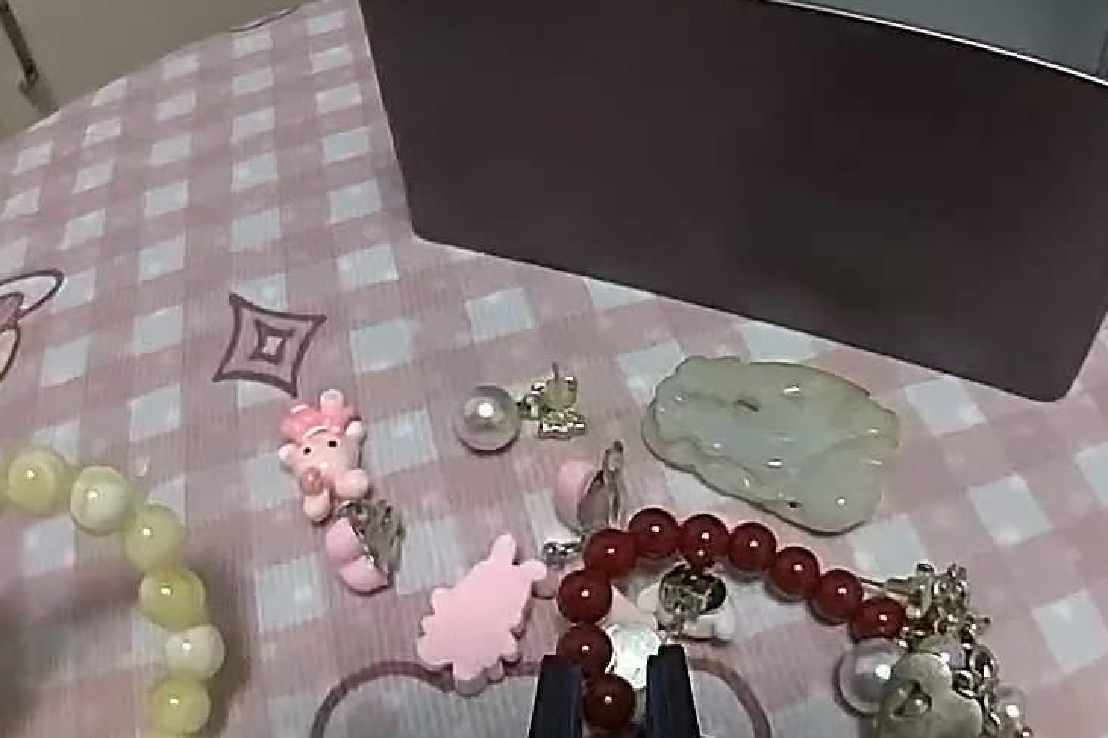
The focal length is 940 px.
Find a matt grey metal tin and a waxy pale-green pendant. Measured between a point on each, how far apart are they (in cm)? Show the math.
Matt grey metal tin: at (766, 185), depth ≈ 15.1 cm
Waxy pale-green pendant: at (779, 443), depth ≈ 15.3 cm
Gap in the image plane ≈ 4.3 cm
Depth gap = 15.3 - 15.1 = 0.2 cm
Straight-line distance = sqrt(gap in the image plane^2 + depth gap^2) = sqrt(4.3^2 + 0.2^2) = 4.3 cm
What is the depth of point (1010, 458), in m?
0.157
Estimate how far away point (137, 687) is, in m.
0.140
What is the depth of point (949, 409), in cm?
16.4
